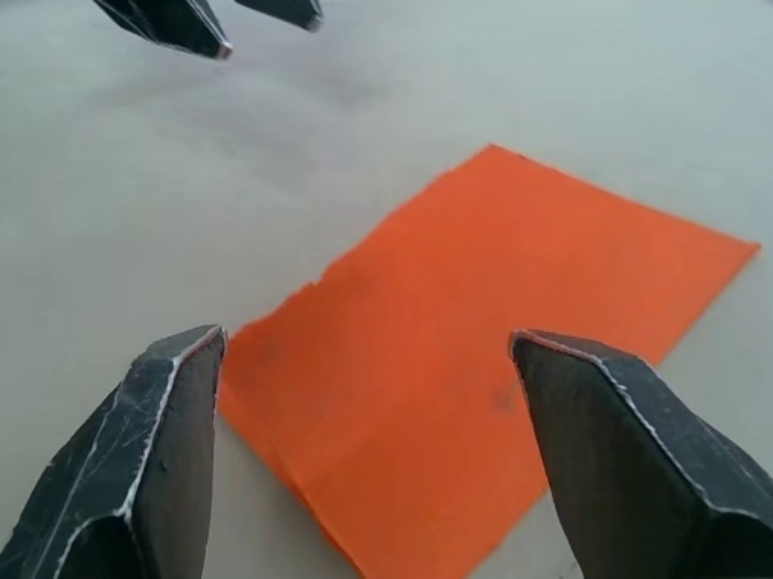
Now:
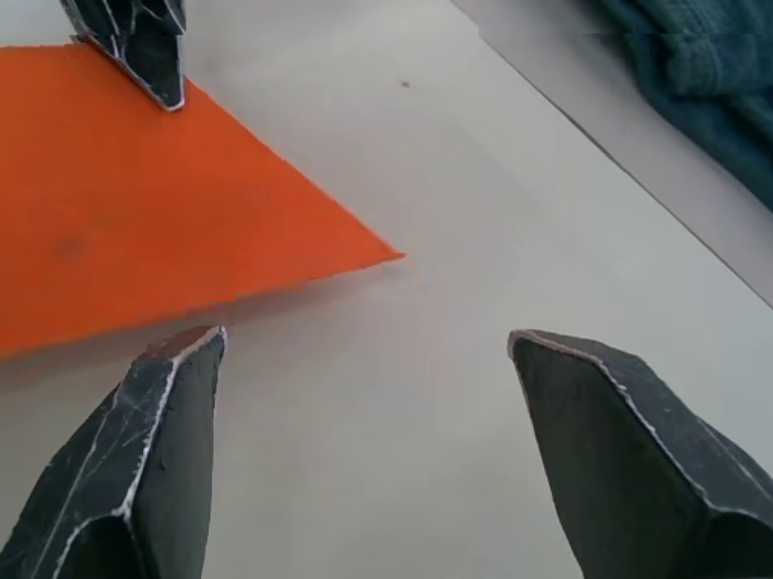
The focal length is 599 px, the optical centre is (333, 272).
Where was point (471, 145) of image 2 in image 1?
out of view
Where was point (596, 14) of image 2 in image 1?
out of view
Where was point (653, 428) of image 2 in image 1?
on the gripper
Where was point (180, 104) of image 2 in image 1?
moved
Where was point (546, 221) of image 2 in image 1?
out of view
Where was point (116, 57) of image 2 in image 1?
moved
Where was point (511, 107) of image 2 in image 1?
out of view
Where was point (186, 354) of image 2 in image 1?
on the gripper
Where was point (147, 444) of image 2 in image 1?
on the gripper
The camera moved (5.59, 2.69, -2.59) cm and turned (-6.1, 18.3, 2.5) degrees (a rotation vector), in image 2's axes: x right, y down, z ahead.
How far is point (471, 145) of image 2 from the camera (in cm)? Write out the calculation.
Match in image 1: out of view, so can't triangulate
Estimated depth ≈ 25.0 cm
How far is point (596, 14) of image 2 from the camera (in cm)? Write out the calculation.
Match in image 1: out of view, so can't triangulate
Estimated depth ≈ 32.6 cm
